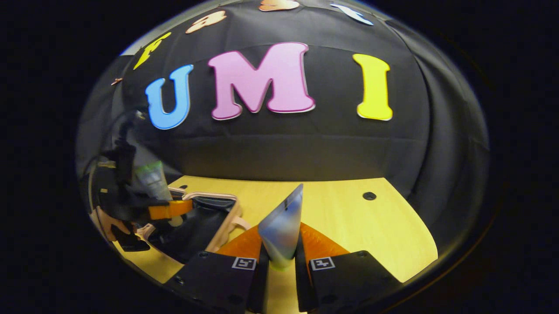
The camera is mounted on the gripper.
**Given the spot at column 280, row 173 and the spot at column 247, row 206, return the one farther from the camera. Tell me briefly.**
The spot at column 280, row 173 lies farther out.

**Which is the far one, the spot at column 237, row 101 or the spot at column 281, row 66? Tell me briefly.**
The spot at column 237, row 101 is the farther one.

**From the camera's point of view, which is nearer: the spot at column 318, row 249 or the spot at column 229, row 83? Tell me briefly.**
Should be the spot at column 318, row 249.

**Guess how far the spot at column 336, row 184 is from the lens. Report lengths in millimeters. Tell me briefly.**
Looks like 548mm.

